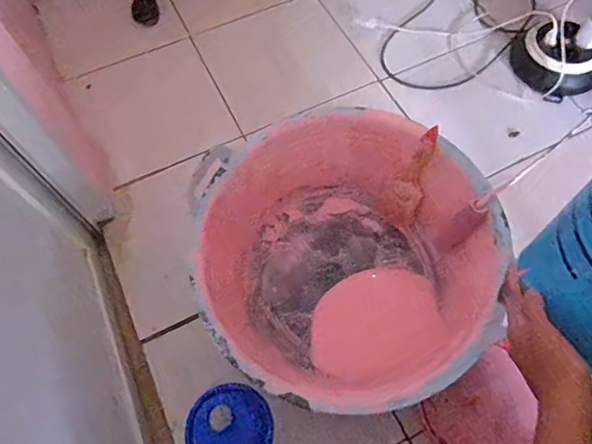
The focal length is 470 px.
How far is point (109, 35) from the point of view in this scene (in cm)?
111.0

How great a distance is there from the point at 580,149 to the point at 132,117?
85.9 centimetres

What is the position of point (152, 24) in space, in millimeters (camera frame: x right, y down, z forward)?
(-342, -470, 1134)

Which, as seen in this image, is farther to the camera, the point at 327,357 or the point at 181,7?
the point at 181,7

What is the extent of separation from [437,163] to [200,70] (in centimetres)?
58.2

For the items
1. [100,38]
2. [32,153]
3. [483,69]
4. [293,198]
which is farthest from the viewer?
[100,38]

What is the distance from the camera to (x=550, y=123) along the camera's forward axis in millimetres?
898

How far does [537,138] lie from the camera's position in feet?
2.91

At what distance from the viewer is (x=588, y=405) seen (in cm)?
40.8

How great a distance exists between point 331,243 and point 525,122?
45.9 centimetres

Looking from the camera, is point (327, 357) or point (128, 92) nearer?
point (327, 357)

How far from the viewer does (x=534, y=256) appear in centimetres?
49.7

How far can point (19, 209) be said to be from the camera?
59.5cm

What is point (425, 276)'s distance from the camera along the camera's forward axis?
0.78 meters

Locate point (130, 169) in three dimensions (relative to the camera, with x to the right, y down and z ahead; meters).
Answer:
(-0.312, -0.098, 0.896)

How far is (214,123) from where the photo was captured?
3.123ft

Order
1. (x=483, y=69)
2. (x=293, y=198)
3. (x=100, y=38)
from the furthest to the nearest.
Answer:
(x=100, y=38) > (x=483, y=69) > (x=293, y=198)

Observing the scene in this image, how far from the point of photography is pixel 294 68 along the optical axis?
3.329 ft

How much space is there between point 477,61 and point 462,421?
0.71 metres

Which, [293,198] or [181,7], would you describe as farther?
[181,7]

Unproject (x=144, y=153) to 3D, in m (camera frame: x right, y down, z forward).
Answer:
(-0.293, -0.133, 0.920)

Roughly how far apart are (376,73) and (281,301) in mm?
531

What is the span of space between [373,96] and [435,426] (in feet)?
2.05
